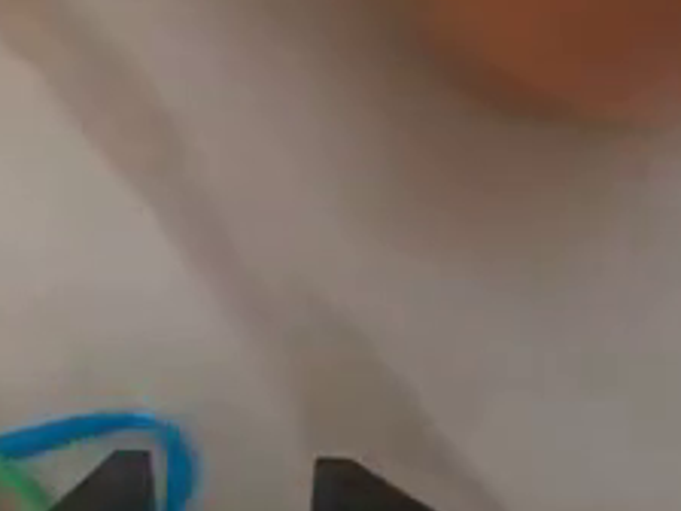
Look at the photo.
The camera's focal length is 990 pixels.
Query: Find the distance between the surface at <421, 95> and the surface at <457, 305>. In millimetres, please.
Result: Straight line: 28 mm.
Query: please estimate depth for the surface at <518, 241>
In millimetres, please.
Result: 131 mm.
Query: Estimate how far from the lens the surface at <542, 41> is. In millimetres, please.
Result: The surface at <542, 41> sits about 110 mm away.
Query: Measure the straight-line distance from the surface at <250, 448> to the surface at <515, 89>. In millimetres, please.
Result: Best guess: 56 mm.
